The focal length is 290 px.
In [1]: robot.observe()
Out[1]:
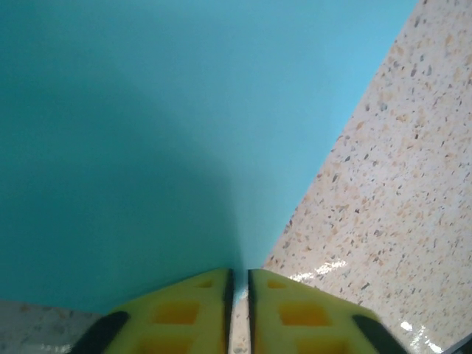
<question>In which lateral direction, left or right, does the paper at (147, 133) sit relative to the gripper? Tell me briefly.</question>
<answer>Left!</answer>
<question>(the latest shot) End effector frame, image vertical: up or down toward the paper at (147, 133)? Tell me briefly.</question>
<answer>Head up to aim at the paper at (147, 133).</answer>
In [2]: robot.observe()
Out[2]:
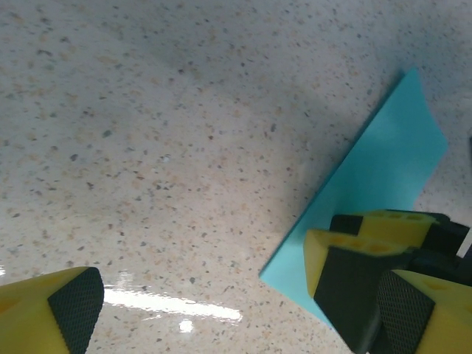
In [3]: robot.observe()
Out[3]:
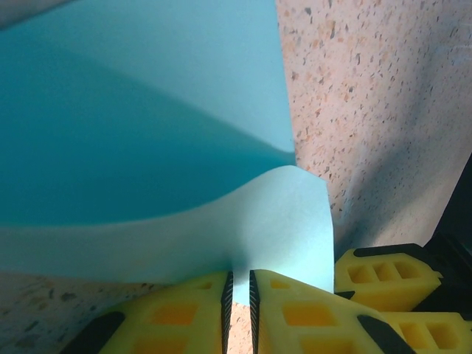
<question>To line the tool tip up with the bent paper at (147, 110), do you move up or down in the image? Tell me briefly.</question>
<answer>Go up.</answer>
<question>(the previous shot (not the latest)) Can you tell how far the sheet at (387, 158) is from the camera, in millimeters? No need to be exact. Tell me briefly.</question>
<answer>227 millimetres.</answer>
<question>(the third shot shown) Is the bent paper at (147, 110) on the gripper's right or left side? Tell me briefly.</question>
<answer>My answer: left.</answer>
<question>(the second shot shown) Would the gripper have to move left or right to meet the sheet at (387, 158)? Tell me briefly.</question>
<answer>Right, I think.</answer>
